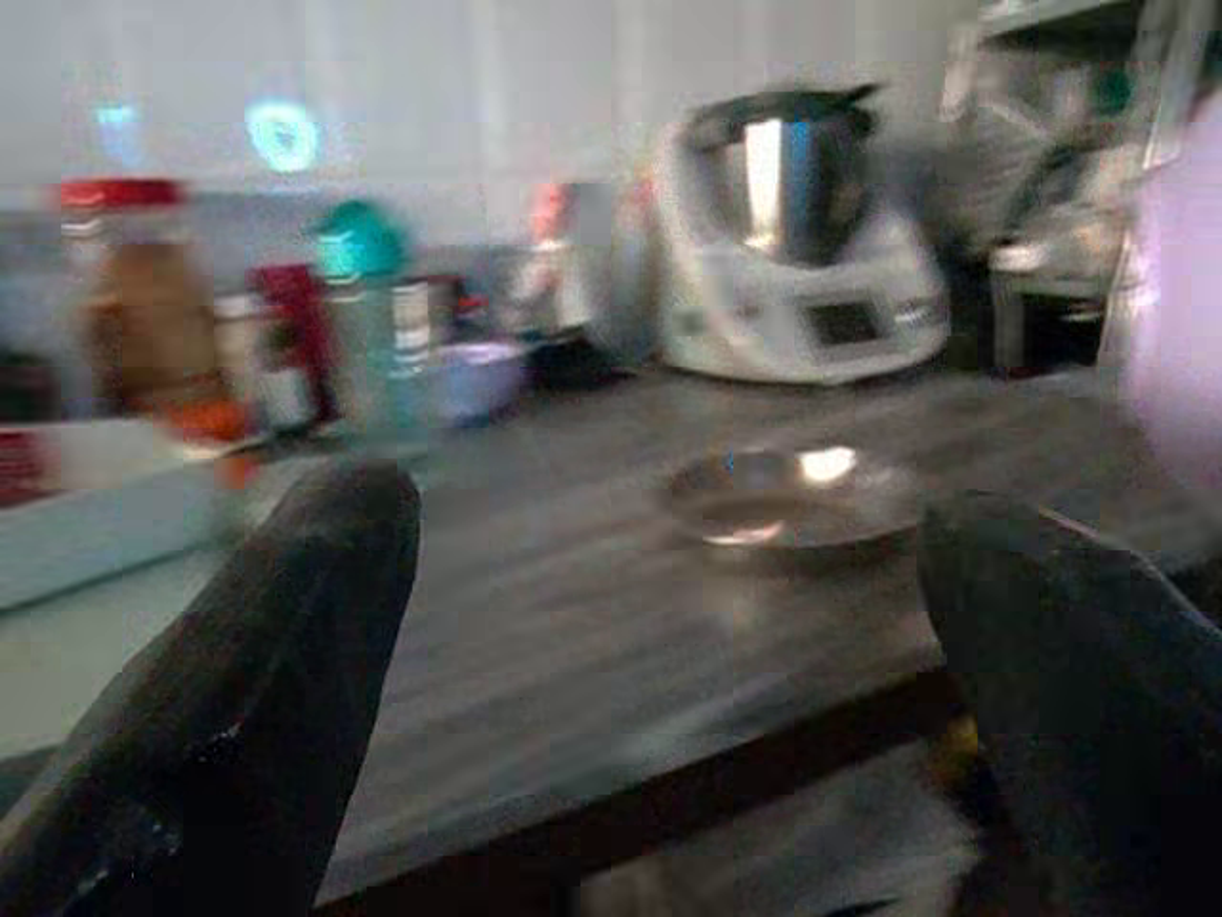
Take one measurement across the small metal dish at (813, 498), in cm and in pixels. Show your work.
Physical size ≈ 15.1 cm
Edge pixels: (665, 504), (925, 494)
Apparent size = sqrt((925 - 665)^2 + (504 - 494)^2) = 260 px
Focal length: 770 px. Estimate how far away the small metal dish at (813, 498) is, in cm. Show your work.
Distance from the camera = focal length * physical size / apparent size = 770 * 15.1 / 260 = 44.7 cm
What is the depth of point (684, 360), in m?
0.884
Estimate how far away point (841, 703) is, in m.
0.331
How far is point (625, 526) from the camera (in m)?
0.487
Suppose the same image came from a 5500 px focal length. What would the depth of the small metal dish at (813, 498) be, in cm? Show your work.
Distance from the camera = focal length * physical size / apparent size = 5500 * 15.1 / 260 = 319.4 cm
